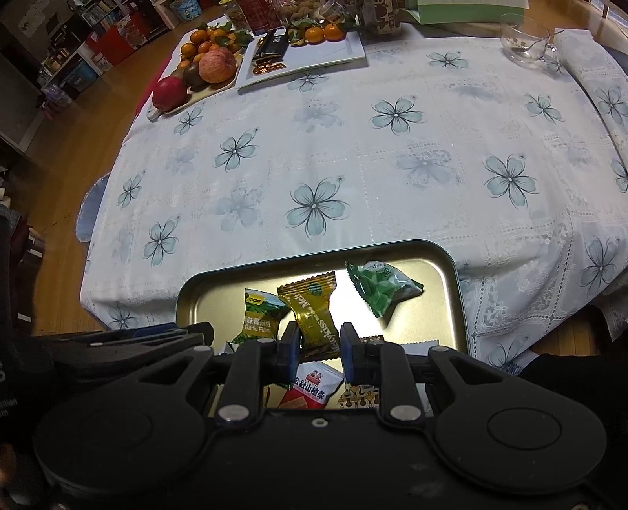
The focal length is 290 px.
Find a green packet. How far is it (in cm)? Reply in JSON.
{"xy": [381, 290], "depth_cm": 27.3}
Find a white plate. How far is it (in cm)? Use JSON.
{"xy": [314, 59], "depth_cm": 46.7}
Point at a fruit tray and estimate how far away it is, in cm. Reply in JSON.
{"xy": [196, 75], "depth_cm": 49.4}
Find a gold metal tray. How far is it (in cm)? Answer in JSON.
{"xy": [220, 283], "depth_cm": 34.0}
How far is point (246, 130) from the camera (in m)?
0.440
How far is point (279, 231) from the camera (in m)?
0.356
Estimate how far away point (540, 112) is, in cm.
31.7
